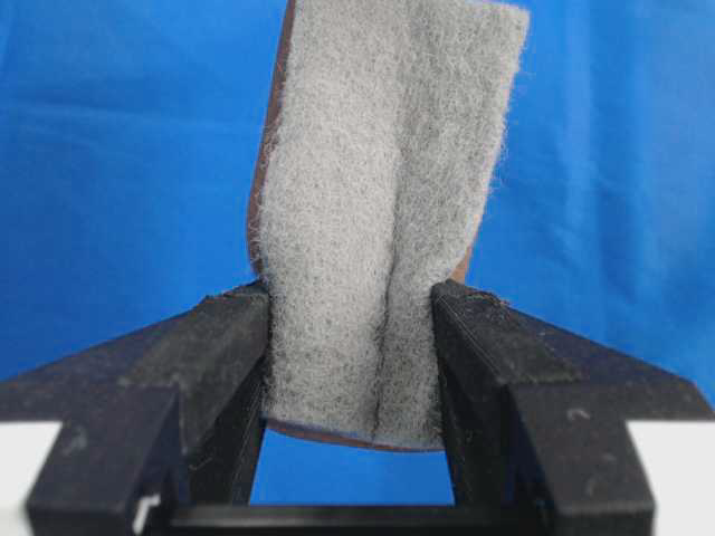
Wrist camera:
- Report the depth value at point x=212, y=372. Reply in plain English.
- 0.11 meters, roughly.
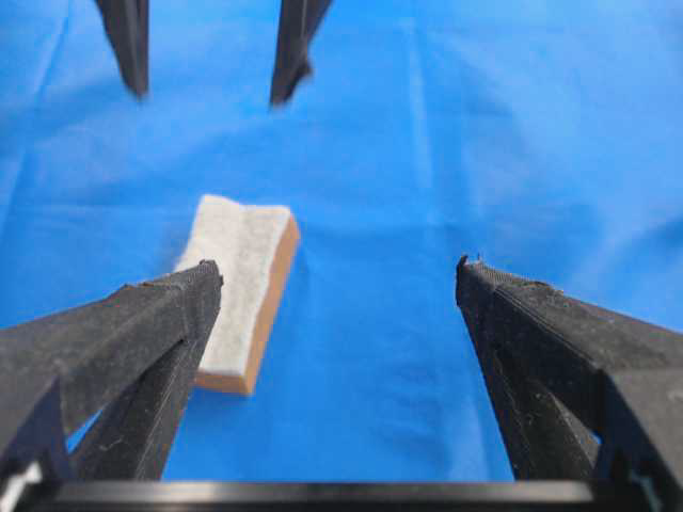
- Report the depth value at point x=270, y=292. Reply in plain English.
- 0.37 meters, roughly.
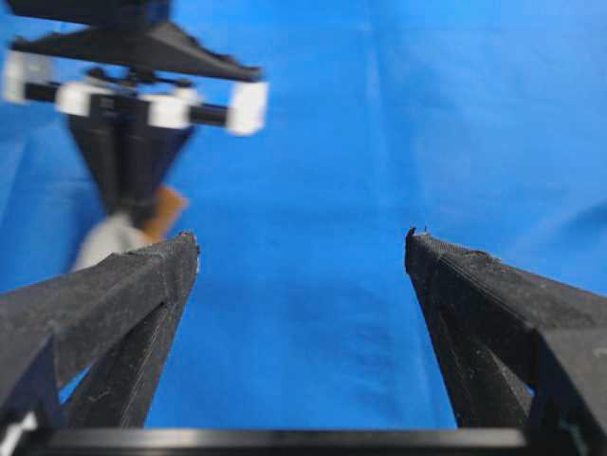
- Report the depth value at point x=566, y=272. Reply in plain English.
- 0.38 meters, roughly.
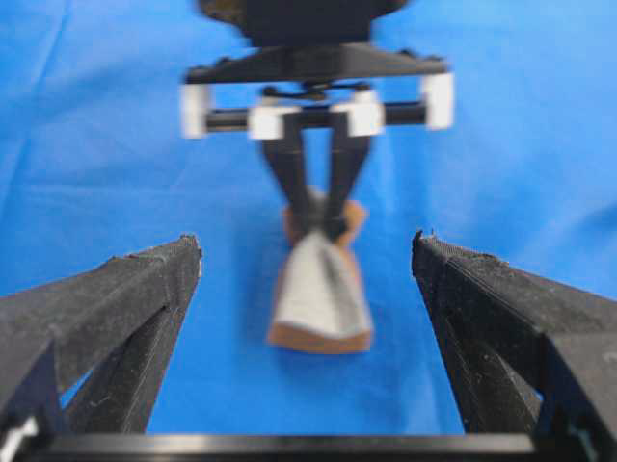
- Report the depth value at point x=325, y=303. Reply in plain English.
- 0.32 meters, roughly.
